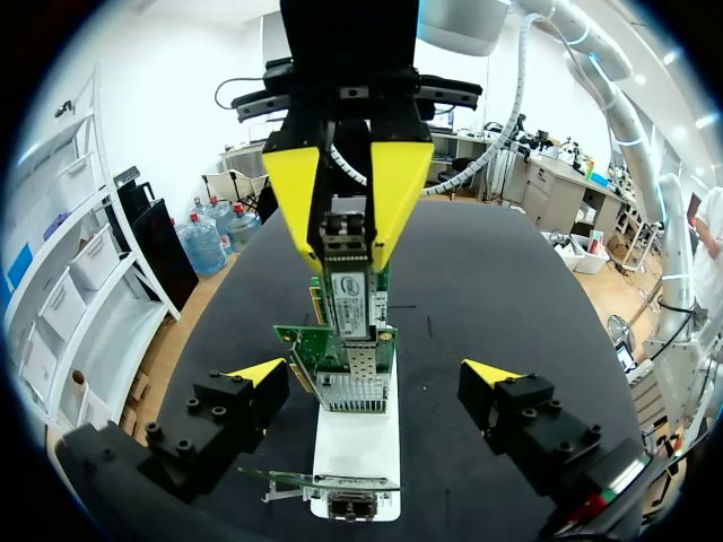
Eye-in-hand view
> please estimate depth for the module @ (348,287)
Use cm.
9.1 cm
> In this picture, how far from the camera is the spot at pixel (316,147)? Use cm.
10.1 cm
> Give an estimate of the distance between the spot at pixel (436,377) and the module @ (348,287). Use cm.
20.4 cm
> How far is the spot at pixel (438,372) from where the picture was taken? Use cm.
24.9 cm
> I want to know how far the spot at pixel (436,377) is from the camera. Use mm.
243 mm
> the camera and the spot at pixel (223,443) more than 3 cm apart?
yes
